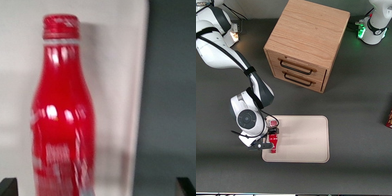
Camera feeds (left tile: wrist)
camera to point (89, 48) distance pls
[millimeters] 239 mm
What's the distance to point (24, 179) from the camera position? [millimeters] 261 mm
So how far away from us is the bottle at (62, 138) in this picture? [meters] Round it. 0.19 m
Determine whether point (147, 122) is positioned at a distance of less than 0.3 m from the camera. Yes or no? yes
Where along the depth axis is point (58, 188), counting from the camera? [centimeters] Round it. 20 cm
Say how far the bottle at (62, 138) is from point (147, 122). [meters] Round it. 0.09 m
